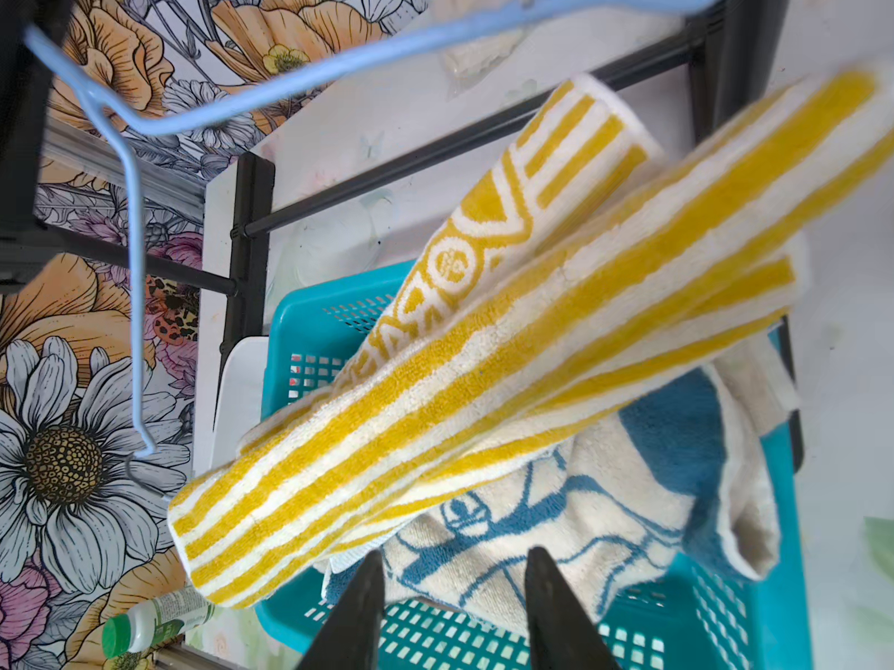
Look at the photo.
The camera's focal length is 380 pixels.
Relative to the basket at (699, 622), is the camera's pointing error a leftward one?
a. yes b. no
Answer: a
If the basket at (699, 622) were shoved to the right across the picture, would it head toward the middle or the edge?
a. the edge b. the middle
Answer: a
